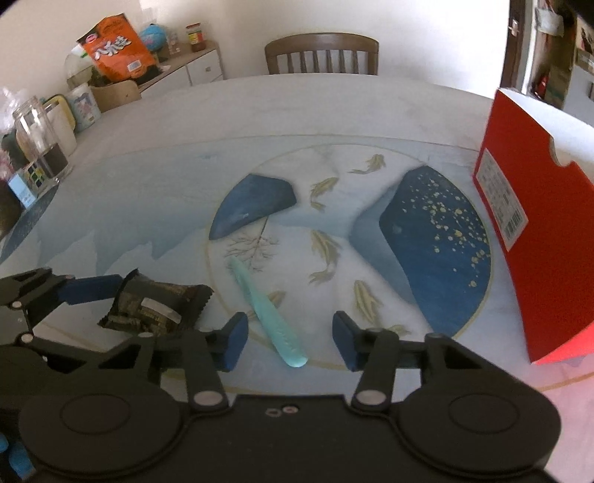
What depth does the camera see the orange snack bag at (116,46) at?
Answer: ~49.1 centimeters.
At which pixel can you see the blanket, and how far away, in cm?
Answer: I can't spot any blanket.
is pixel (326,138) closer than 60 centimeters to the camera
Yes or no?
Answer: Yes.
